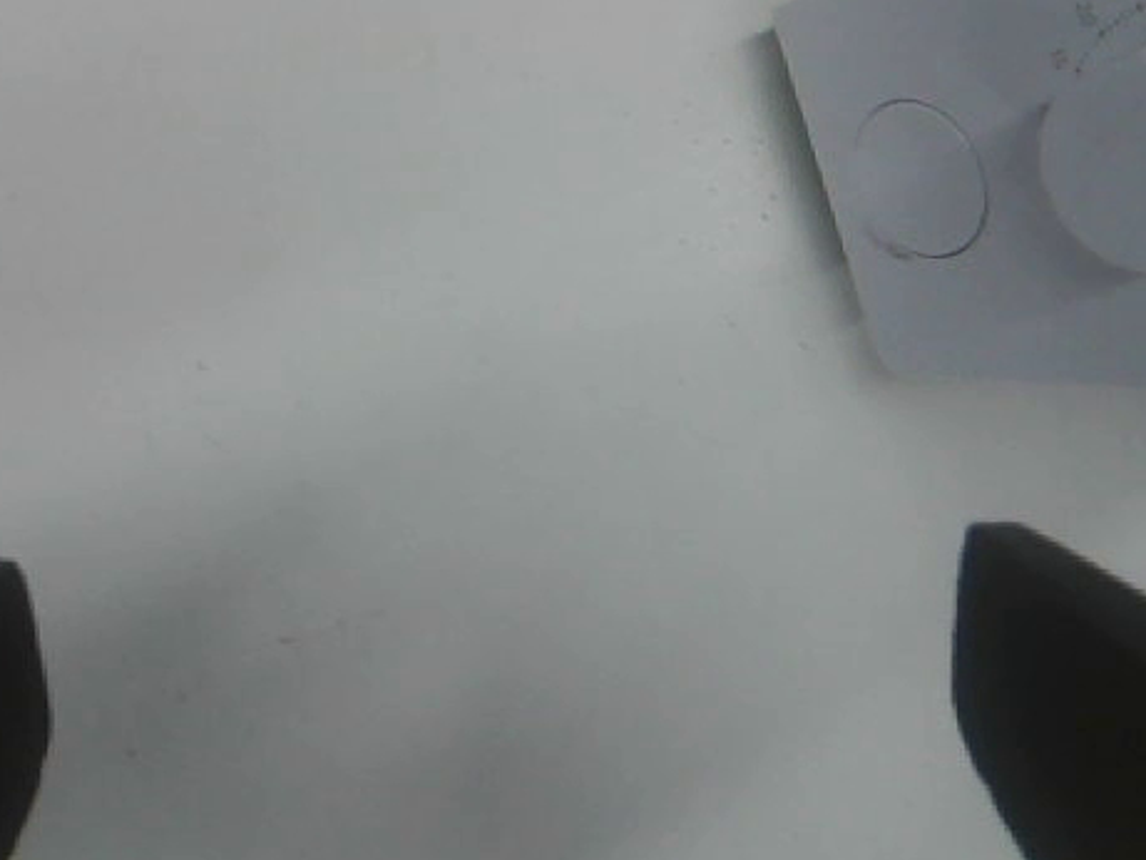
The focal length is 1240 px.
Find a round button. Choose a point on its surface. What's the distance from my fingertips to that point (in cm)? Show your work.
Where the fingertips would meet: at (483, 628), depth ≈ 12.0 cm
Round button: at (921, 177), depth ≈ 25.2 cm
Forward = object depth - fingertip depth = 25.2 - 12.0 = 13.2 cm
Right of the fingertips ≈ 8.9 cm
Down from the fingertips ≈ -5.7 cm
Distance = √(forward² + right² + down²) = √(13.2² + 8.9² + (-5.7)²) = 16.9 cm
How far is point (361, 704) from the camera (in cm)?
25.1
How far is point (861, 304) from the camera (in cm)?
28.0
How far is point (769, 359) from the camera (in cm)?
29.6
